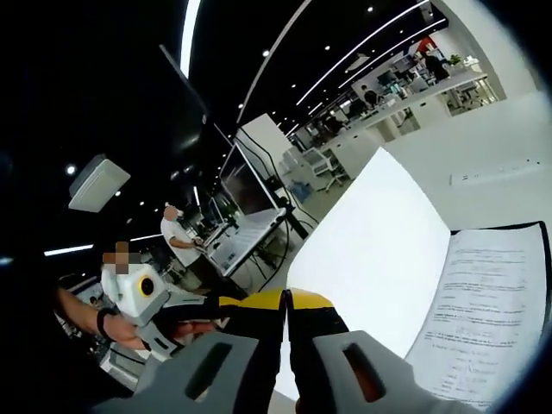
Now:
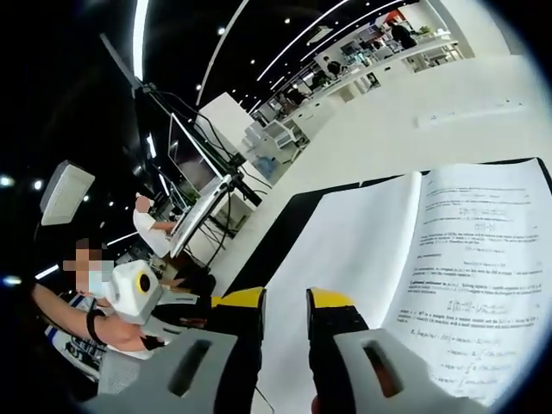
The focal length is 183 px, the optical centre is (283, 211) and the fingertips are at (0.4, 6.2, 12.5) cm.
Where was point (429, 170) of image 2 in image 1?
[458, 230]
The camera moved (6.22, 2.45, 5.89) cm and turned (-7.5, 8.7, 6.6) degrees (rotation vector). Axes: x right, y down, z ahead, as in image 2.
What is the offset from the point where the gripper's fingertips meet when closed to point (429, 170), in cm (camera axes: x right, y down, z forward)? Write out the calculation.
In image 1: (458, 230)
Lens distortion: too large to triangulate
Estimated depth ≈ 17.6 cm
Right of the camera ≈ 19.0 cm
Down from the camera ≈ -5.3 cm
Offset = (right, down, depth) - fingertips = (19.0, -5.3, 17.6) - (0.4, 6.2, 12.5) = (18.6, -11.5, 5.1) cm
Would closing now pinch that exact spot? no
